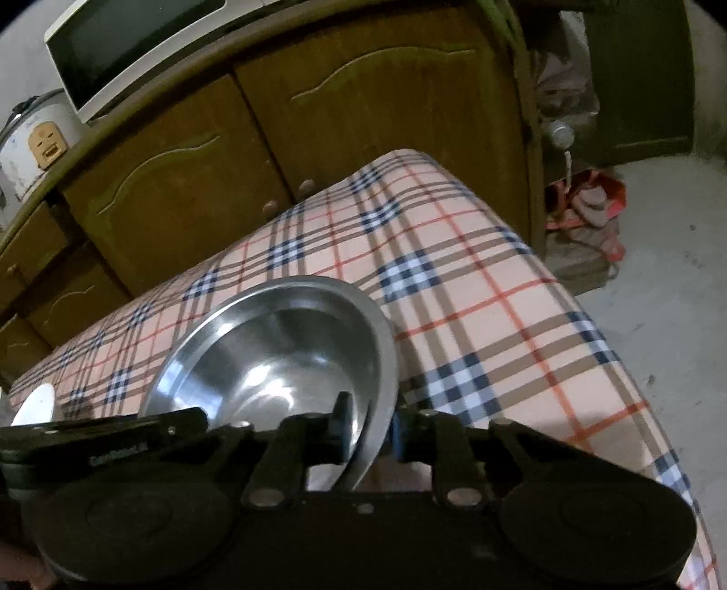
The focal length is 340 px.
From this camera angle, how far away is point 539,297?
0.617 feet

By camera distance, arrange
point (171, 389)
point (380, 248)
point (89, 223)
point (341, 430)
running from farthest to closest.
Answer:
1. point (89, 223)
2. point (380, 248)
3. point (171, 389)
4. point (341, 430)

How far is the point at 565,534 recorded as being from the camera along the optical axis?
4.0 cm

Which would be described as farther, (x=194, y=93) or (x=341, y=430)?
(x=194, y=93)

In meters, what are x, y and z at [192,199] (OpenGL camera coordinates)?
(-0.262, 0.181, -0.447)

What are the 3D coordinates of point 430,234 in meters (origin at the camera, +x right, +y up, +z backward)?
(0.052, 0.067, -0.263)

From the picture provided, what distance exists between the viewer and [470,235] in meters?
0.247

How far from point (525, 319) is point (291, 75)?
0.405 meters

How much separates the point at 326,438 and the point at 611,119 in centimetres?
149.3

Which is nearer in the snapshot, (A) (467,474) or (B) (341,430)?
(A) (467,474)

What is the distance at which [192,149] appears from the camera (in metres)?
0.396

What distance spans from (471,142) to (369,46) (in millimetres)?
205

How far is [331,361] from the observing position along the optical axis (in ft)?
0.618

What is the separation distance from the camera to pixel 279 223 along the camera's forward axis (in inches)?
15.04

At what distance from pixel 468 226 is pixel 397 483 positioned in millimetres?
199

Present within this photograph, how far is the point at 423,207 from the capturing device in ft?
0.964

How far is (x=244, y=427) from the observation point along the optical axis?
0.287 feet

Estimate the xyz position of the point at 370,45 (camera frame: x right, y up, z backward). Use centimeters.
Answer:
(0.7, 35.1, -33.2)

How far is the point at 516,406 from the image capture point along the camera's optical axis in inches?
5.96

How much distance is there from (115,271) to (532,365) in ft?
2.171

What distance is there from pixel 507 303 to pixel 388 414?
0.116 metres

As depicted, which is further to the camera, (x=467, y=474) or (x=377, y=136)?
(x=377, y=136)

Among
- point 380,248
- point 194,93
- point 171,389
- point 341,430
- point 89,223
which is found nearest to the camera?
point 341,430
